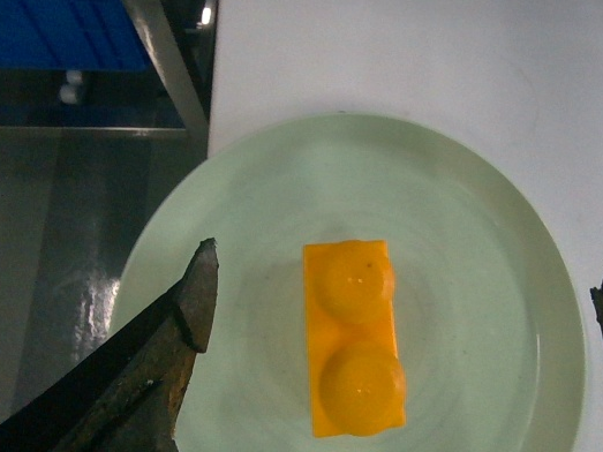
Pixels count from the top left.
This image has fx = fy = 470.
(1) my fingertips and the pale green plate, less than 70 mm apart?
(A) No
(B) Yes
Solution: (A) No
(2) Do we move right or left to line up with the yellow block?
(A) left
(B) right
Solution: (A) left
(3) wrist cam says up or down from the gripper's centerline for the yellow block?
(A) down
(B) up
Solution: (A) down
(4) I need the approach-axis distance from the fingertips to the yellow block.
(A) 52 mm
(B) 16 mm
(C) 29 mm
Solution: (B) 16 mm
